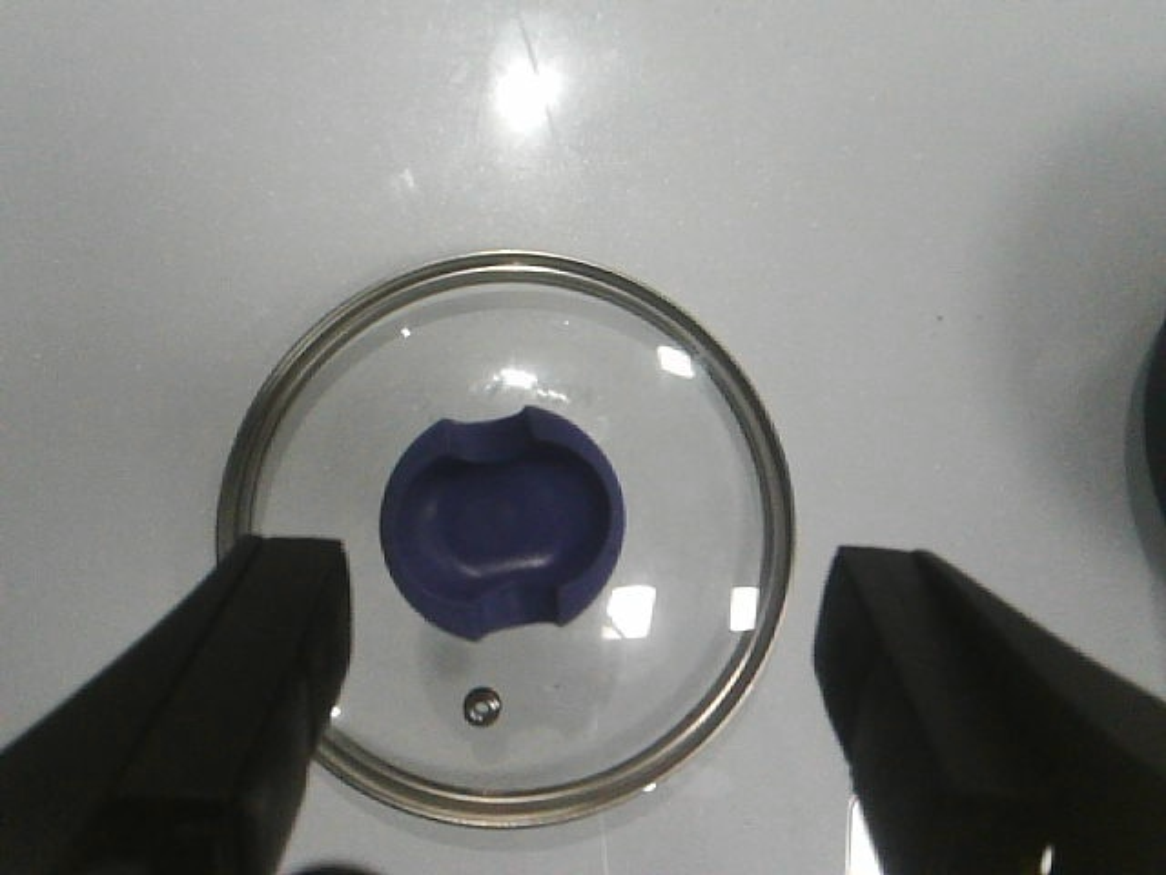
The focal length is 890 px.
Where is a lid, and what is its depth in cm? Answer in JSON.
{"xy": [540, 463], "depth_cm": 23.4}
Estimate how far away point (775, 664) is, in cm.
27.5
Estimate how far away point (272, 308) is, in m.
0.29
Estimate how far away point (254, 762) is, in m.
0.07
